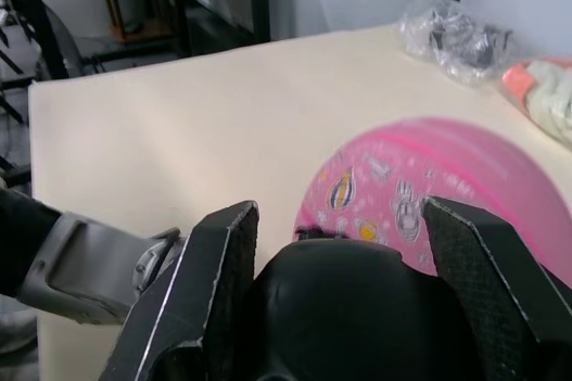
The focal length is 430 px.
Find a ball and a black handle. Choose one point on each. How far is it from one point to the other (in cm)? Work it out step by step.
Ball: pixel (462, 178), depth ≈ 20.9 cm
Black handle: pixel (354, 331), depth ≈ 6.6 cm
Offset across the image ≈ 8.0 cm
Depth offset = 20.9 - 6.6 = 14.3 cm
Total distance = sqrt(offset across the image^2 + depth offset^2) = sqrt(8.0^2 + 14.3^2) = 16.4 cm
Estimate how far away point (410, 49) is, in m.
0.789
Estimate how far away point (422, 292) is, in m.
0.075
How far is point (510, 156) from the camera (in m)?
0.229
